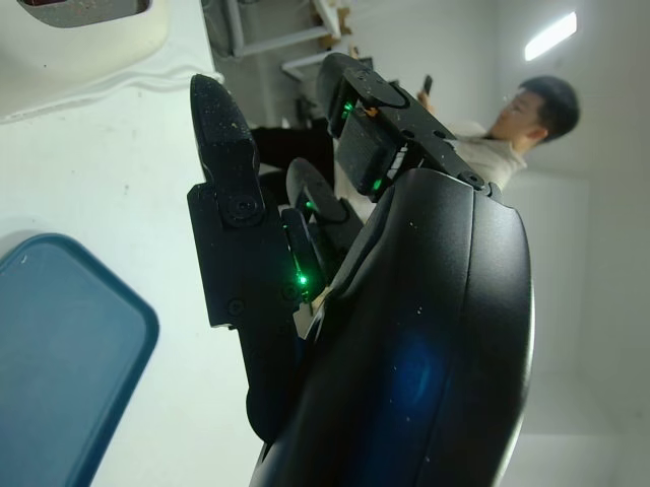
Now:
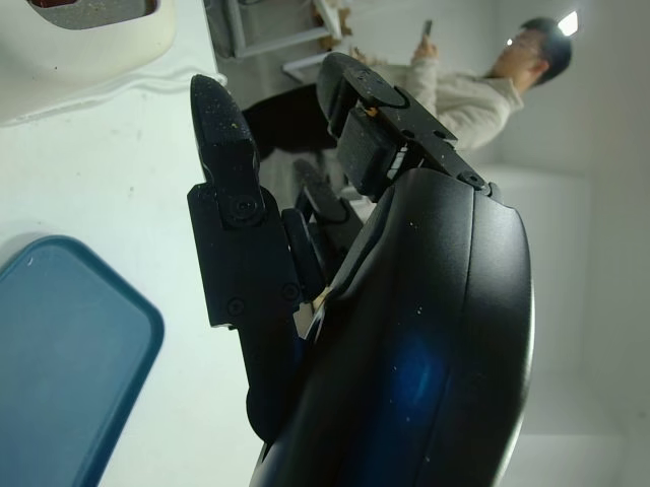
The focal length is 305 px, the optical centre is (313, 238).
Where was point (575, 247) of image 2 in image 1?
[573, 247]
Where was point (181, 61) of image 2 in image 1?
[177, 59]
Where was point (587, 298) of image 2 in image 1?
[585, 299]
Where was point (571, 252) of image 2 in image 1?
[569, 253]
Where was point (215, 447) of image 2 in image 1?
[211, 447]
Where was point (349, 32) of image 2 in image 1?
[349, 32]
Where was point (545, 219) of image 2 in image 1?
[544, 220]
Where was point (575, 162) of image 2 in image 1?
[573, 163]
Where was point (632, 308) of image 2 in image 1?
[629, 309]
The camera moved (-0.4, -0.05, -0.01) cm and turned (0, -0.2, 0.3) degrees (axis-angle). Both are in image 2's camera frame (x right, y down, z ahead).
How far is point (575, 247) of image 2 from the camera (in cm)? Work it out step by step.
Match in image 1: (573, 247)
Lens distortion: small
Corrected for the turn = (573, 247) rotated by (0, 0.2, -0.3) degrees = (575, 246)
Parallax in y = 246 - 247 = -1 px, too small to triangulate
Depth by eye ≈ 276.8 cm
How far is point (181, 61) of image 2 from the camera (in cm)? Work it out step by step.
Match in image 1: (177, 59)
Lens distortion: small
Corrected for the turn = (177, 59) rotated by (0, 0.2, -0.3) degrees = (177, 60)
Parallax in x = 177 - 181 = -4 px, too small to triangulate
Depth by eye ≈ 43.6 cm
